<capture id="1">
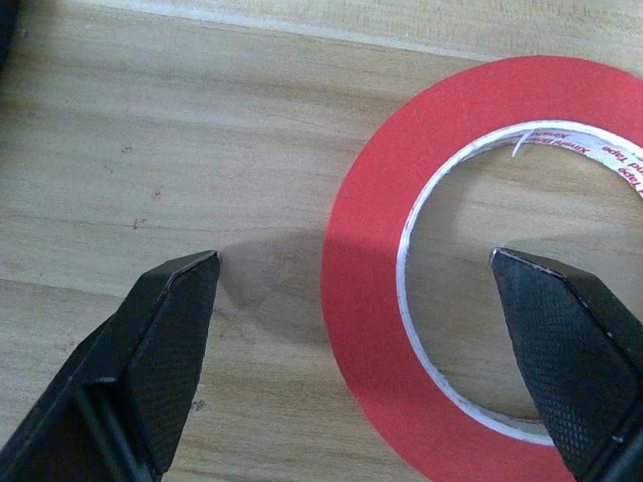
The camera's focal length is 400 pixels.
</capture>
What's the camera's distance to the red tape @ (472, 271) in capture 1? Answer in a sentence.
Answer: The estimated depth of the red tape @ (472, 271) in capture 1 from the camera is 4.3 inches.
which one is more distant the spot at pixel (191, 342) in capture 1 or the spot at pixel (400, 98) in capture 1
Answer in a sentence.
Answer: Checking the spot at pixel (191, 342) in capture 1 against the spot at pixel (400, 98) in capture 1, the farther from the camera turns out to be the spot at pixel (400, 98) in capture 1.
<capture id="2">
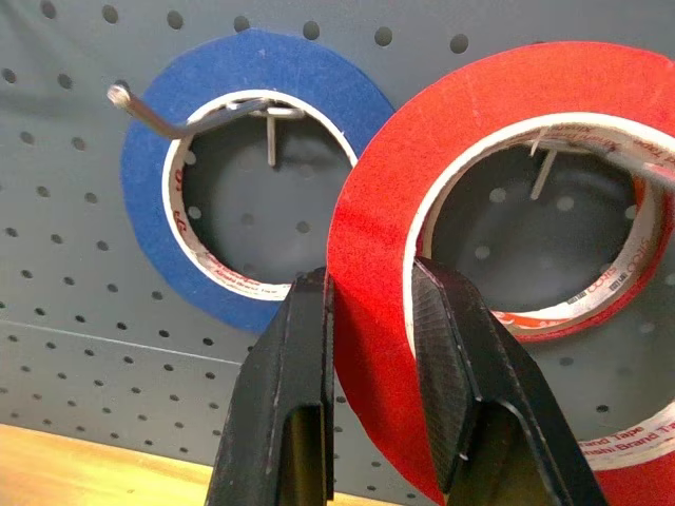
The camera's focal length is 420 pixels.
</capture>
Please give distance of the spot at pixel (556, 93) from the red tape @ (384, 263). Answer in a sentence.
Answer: The real-world distance between the spot at pixel (556, 93) and the red tape @ (384, 263) is approximately 2.1 inches.
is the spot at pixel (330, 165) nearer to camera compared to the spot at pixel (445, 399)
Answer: No.
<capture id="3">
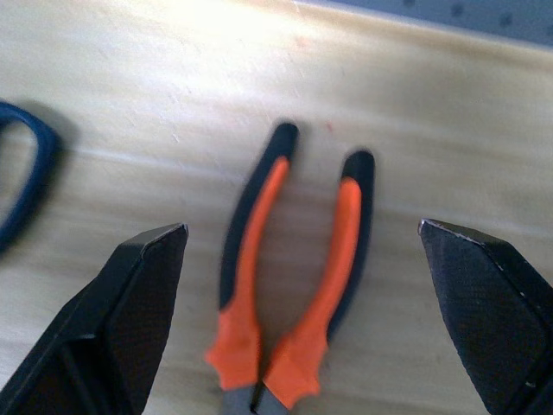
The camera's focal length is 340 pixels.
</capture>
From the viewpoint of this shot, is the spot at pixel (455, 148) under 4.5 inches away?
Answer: No.
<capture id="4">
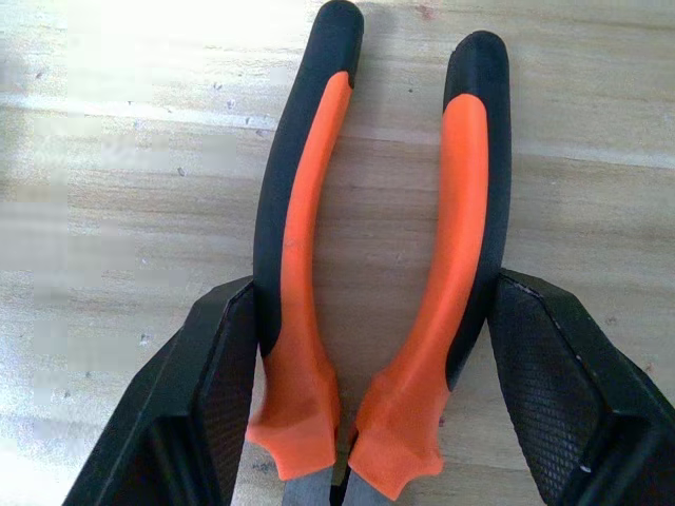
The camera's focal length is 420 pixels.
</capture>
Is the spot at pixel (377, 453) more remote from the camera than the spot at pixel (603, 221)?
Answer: No.
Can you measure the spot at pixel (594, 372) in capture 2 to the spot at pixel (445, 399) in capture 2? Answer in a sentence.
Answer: From the spot at pixel (594, 372) in capture 2 to the spot at pixel (445, 399) in capture 2 it is 4.7 inches.
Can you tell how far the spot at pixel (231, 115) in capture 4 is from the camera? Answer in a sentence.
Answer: Along the camera's viewing axis, the spot at pixel (231, 115) in capture 4 is 4.4 inches out.
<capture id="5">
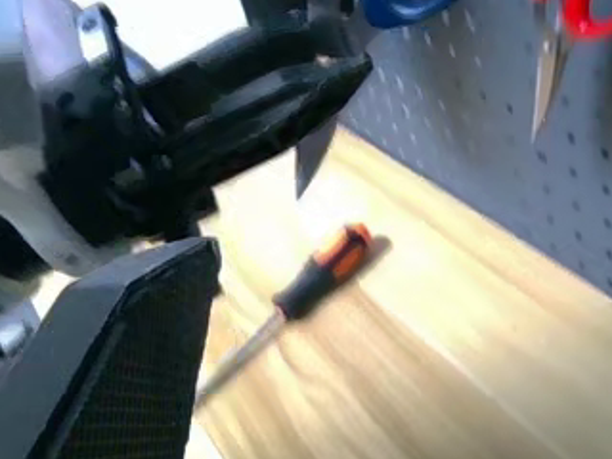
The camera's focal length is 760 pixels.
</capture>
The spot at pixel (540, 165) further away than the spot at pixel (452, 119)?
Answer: No.
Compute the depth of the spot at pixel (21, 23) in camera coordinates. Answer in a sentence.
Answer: From where the picture was taken, the spot at pixel (21, 23) is about 7.1 inches away.
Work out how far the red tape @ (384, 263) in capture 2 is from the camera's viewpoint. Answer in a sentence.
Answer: Looking through the camera, the red tape @ (384, 263) in capture 2 is about 3.7 inches away.
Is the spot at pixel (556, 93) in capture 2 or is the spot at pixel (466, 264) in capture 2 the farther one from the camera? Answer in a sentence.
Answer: Of the spot at pixel (556, 93) in capture 2 and the spot at pixel (466, 264) in capture 2, the more distant from the viewpoint is the spot at pixel (466, 264) in capture 2.
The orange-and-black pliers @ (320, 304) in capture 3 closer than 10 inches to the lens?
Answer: Yes.
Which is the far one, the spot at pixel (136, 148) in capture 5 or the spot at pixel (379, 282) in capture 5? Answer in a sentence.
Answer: Comparing the spot at pixel (136, 148) in capture 5 with the spot at pixel (379, 282) in capture 5, the object at greater depth is the spot at pixel (379, 282) in capture 5.
